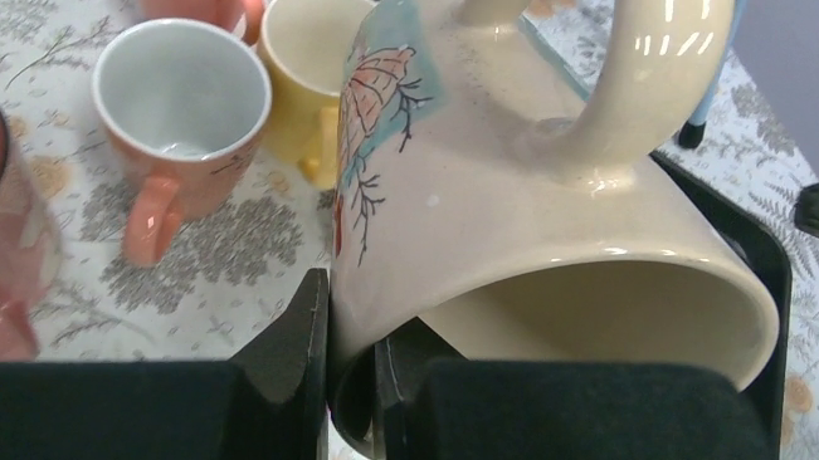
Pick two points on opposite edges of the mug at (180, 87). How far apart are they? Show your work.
Actual span ≈ 10.7 cm
Opposite edges: (167, 18), (205, 214)
Span in the image = sqrt((205 - 167)^2 + (214 - 18)^2) = 200 px
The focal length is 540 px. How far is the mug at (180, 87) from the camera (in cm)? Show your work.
Distance = focal length * actual span / span in the image = 540 * 10.7 / 200 = 28.9 cm
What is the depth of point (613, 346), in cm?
14.0
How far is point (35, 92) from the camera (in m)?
0.34
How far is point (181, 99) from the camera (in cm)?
31.7
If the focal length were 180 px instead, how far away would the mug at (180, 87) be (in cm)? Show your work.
Distance = focal length * actual span / span in the image = 180 * 10.7 / 200 = 9.6 cm
